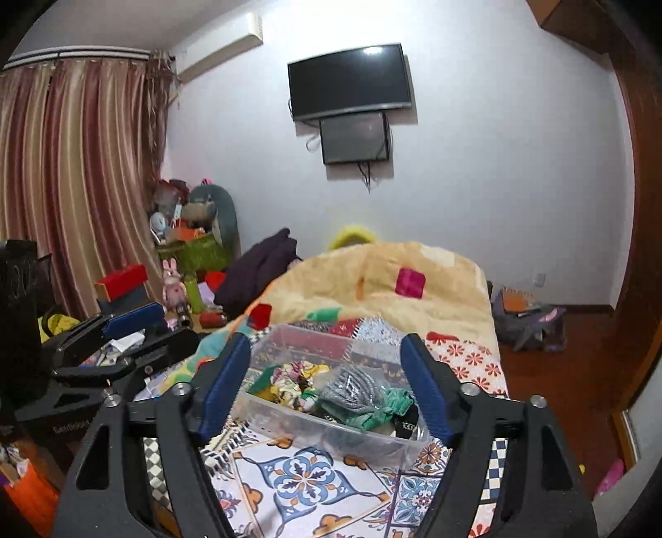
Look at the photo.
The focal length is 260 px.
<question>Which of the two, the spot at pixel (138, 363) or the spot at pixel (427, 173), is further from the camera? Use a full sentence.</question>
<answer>Of the spot at pixel (138, 363) and the spot at pixel (427, 173), the more remote from the camera is the spot at pixel (427, 173).</answer>
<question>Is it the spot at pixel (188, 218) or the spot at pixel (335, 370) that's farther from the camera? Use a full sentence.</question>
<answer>Comparing the spot at pixel (335, 370) and the spot at pixel (188, 218), the more distant object is the spot at pixel (188, 218).</answer>
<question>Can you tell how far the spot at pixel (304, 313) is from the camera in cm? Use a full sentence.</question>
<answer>The camera sees the spot at pixel (304, 313) at a depth of 71.6 cm.</answer>
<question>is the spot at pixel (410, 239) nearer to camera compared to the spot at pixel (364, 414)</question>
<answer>No.</answer>
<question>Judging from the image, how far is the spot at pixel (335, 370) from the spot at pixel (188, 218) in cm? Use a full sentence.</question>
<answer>The estimated distance from the spot at pixel (188, 218) to the spot at pixel (335, 370) is 184.8 cm.</answer>
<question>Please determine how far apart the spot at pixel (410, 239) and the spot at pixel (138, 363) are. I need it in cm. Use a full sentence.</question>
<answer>A string stretched from the spot at pixel (410, 239) to the spot at pixel (138, 363) would measure 155.5 cm.</answer>
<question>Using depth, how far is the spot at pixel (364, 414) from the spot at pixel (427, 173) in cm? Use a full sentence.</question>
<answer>The Euclidean distance from the spot at pixel (364, 414) to the spot at pixel (427, 173) measures 141.2 cm.</answer>
